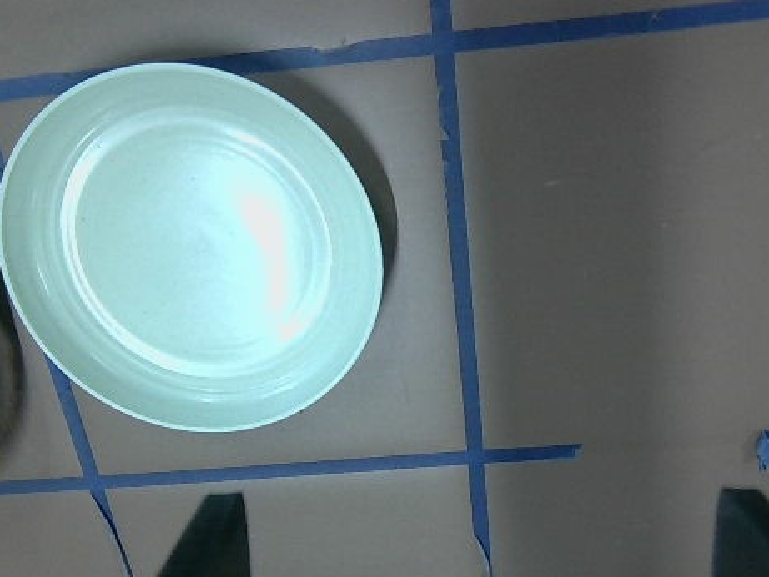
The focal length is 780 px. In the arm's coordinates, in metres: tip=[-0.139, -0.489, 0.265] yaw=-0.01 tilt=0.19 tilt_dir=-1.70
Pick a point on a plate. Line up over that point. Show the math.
Plate: pixel (189, 245)
Where the gripper would land: (466, 200)
Error right in the picture ≈ -0.147 m
Error up in the picture ≈ -0.020 m
Picture right, in the arm's axes = (cos(yaw), sin(yaw)) = (cos(-0.01), sin(-0.01)) = (1.000, -0.010)
Picture up, in the arm's axes = (-sin(yaw), cos(yaw)) = (0.010, 1.000)
Move = error right × picture right + error up × picture up = -0.147 × (1.000, -0.010) + (-0.020) × (0.010, 1.000) = (-0.147, -0.019) m
Target = tip + move = (-0.139, -0.489) + (-0.147, -0.019) = (-0.286, -0.508) m
Length of the move = √((-0.147)² + (-0.019)²) = 0.148 m
Lined up already (within 0.02 m)? 0.148 ≥ 0.02, so no
